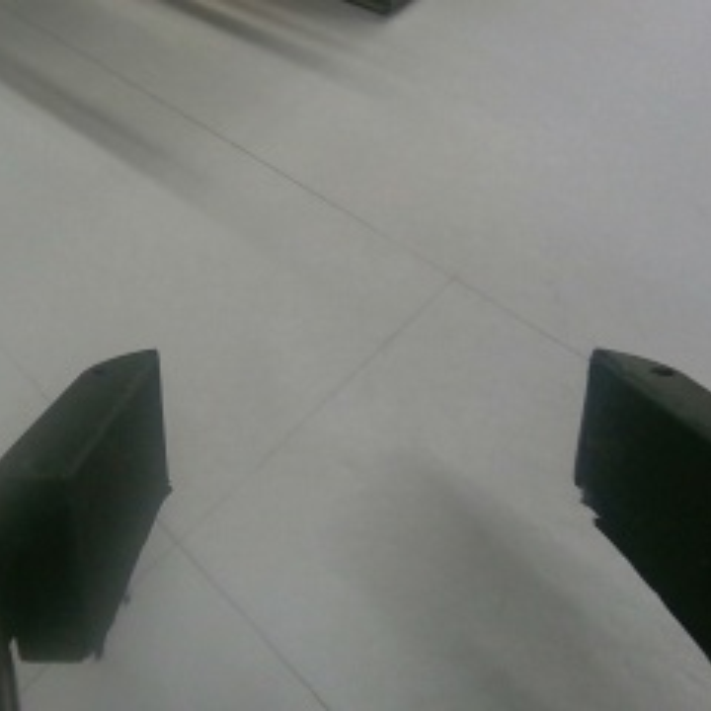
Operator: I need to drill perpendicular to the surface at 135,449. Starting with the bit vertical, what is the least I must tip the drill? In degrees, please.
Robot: 87
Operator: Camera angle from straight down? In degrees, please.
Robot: 32
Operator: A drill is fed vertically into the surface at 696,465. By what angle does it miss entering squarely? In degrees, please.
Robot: 79
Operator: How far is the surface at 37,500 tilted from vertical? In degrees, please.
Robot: 42
